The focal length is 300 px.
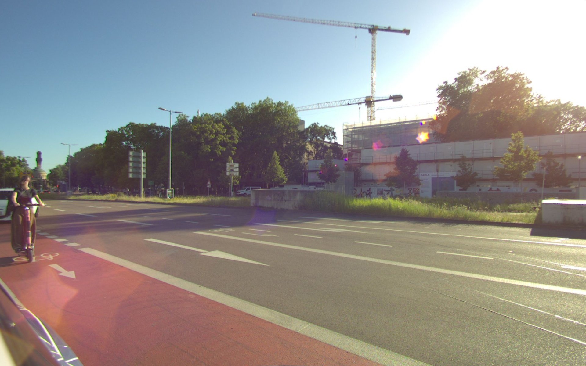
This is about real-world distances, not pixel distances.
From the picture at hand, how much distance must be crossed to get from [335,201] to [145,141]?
73803 millimetres

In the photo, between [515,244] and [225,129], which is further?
[225,129]

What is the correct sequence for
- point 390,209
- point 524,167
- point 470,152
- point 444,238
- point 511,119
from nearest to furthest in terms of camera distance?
point 444,238, point 390,209, point 524,167, point 470,152, point 511,119

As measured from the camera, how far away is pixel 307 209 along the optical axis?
16.1 meters

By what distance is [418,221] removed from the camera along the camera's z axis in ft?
38.7

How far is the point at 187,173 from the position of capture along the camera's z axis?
61.1m

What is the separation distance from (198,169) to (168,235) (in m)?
62.0

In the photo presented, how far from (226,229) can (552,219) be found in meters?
10.7

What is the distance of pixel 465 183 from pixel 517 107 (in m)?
19.1

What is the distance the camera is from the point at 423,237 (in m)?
8.26

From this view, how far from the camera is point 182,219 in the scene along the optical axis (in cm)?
1408

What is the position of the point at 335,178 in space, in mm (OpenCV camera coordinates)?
(5467, -335, 35313)

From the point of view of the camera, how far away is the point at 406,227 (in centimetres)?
1028

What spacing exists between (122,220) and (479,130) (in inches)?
2178

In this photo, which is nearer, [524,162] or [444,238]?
[444,238]

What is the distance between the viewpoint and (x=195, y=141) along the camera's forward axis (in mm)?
60295

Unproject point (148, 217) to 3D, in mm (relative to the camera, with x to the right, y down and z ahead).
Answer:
(-7206, 1752, 15670)

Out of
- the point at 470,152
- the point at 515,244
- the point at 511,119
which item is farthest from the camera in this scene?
the point at 511,119

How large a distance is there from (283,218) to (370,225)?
418 cm

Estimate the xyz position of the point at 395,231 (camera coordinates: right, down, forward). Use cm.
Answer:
(326, 148, 927)

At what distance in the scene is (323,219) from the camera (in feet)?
43.0

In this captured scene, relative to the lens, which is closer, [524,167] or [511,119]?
[524,167]

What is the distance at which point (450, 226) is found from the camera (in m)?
10.3
